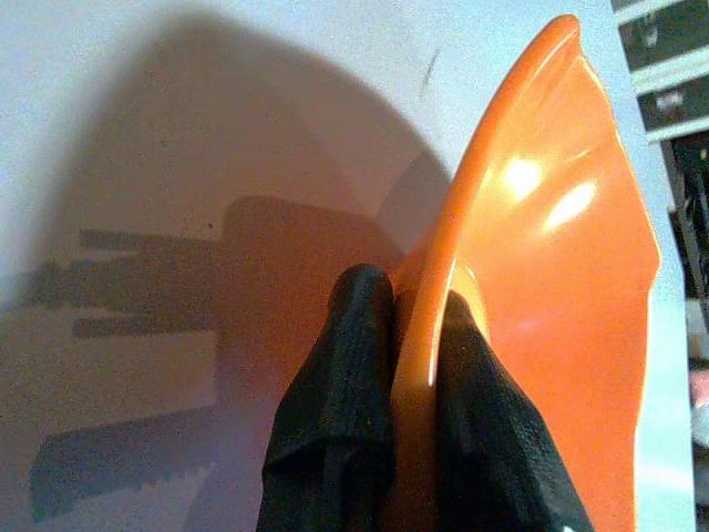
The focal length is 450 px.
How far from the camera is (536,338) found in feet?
0.63

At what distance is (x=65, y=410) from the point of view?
0.07 meters

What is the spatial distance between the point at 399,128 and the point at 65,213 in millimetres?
107

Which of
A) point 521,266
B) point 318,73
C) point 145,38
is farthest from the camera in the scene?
point 521,266

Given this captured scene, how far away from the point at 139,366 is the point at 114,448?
0.01m

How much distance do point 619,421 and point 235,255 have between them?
0.582 ft

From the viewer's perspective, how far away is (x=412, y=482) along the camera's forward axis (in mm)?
64

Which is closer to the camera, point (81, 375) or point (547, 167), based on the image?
point (81, 375)

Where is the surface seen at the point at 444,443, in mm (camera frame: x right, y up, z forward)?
(12, -25, 63)

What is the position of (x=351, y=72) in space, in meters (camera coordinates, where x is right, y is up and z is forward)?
(-0.002, 0.059, 0.137)

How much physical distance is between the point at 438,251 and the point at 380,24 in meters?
0.11

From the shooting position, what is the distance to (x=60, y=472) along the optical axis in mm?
73

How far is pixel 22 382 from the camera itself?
71 millimetres

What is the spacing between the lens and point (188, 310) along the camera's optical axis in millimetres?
90

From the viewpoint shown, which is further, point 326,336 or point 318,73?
point 318,73

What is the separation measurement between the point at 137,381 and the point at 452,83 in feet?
0.52

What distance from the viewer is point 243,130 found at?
105 mm

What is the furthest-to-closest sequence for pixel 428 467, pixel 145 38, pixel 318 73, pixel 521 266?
pixel 521 266
pixel 318 73
pixel 145 38
pixel 428 467

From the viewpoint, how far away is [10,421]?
0.07 meters

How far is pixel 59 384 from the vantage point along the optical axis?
74 millimetres

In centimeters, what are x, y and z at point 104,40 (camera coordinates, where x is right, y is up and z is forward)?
(-4.7, 4.2, 8.3)

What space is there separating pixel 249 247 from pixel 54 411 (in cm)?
4.8
